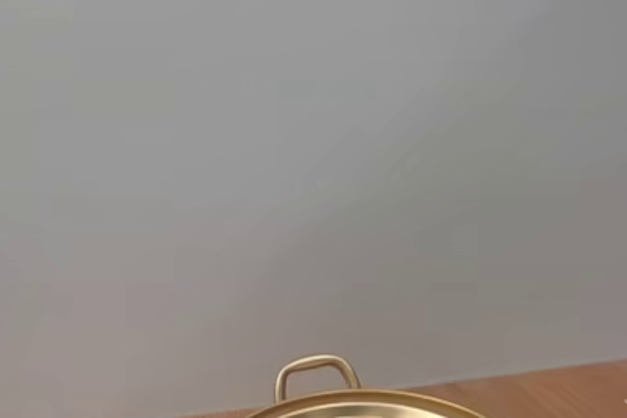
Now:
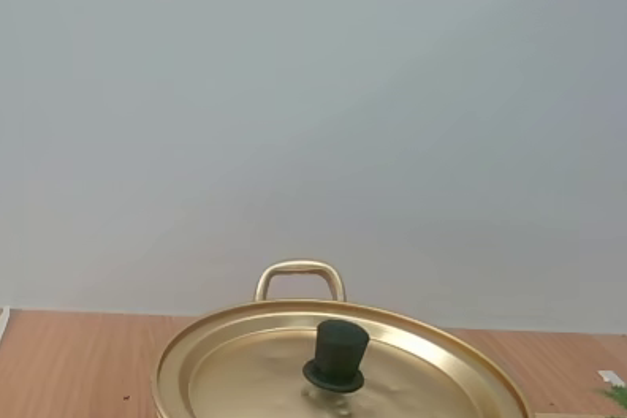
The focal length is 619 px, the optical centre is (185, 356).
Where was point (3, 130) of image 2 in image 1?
[25, 280]
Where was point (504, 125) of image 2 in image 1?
[478, 192]
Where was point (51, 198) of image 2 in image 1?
[76, 330]
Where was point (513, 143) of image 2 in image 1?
[491, 205]
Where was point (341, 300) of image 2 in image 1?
[355, 387]
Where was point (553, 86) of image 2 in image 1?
[515, 150]
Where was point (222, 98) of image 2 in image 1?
[214, 218]
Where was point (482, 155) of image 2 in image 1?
[463, 221]
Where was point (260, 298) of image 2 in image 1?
[280, 398]
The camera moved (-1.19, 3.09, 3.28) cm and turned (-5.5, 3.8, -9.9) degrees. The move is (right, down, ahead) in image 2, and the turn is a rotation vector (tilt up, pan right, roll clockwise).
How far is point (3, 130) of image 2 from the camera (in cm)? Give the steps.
Match in image 1: (25, 280)
Lens distortion: small
With the camera's turn undone = (25, 280) rotated by (5.5, -3.8, 9.9) degrees = (-2, 186)
Parallax in y = 186 - 130 = 56 px
Pixels from centre = 186 - 356 = -170 px
Depth = (focal length * move down - pixels from centre * move ahead) / parallax = (619 * 3.09 - (-170) * 3.28) / 56 = (1912.71 - (-557.6)) / 56 = 2470.31 / 56 = 44.1 cm
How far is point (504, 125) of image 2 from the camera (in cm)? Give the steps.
Match in image 1: (478, 192)
Lens distortion: small
With the camera's turn undone = (478, 192) rotated by (5.5, -3.8, 9.9) degrees = (465, 183)
Parallax in y = 183 - 125 = 58 px
Pixels from centre = 183 - 356 = -173 px
Depth = (focal length * move down - pixels from centre * move ahead) / parallax = (619 * 3.09 - (-173) * 3.28) / 58 = (1912.71 - (-567.44)) / 58 = 2480.15 / 58 = 42.8 cm
